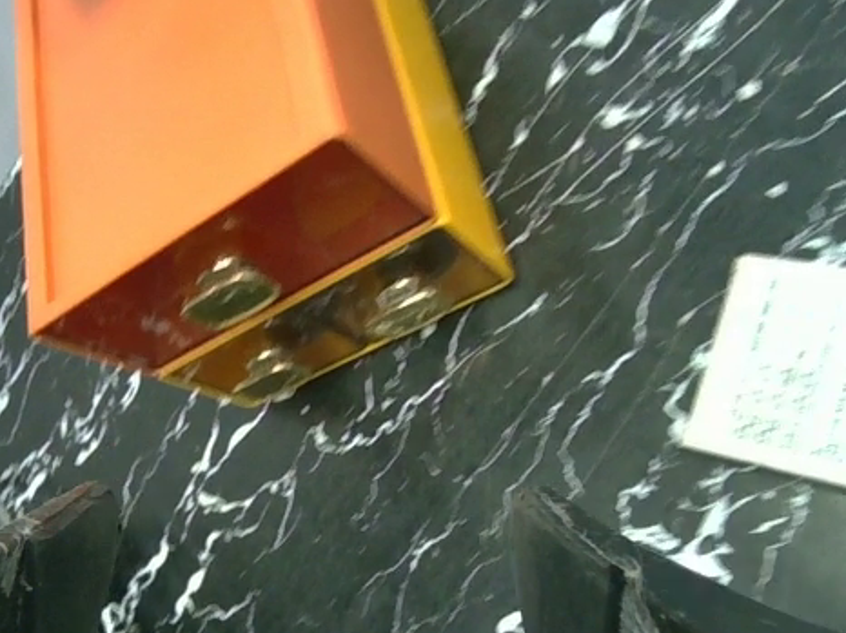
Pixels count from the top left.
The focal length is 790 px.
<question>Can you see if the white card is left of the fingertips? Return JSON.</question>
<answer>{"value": false}</answer>
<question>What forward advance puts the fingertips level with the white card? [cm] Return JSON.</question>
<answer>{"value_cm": 9.8}</answer>
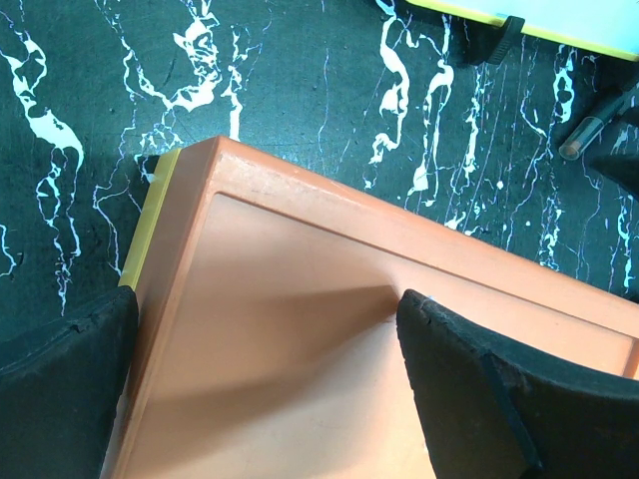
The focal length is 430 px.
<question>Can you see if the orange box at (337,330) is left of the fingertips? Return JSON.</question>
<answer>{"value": false}</answer>
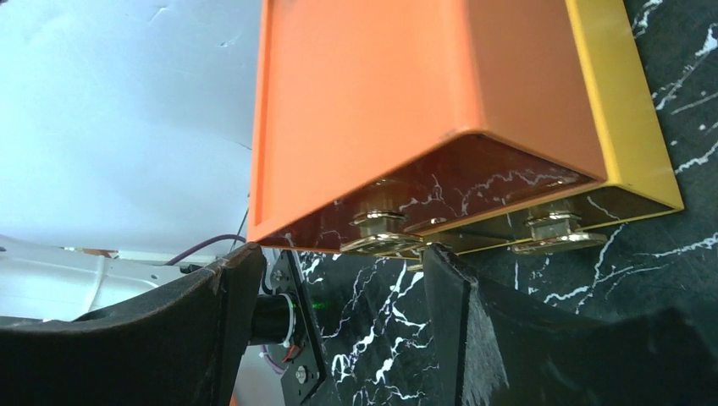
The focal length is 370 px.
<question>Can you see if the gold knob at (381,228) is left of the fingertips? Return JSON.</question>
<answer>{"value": false}</answer>
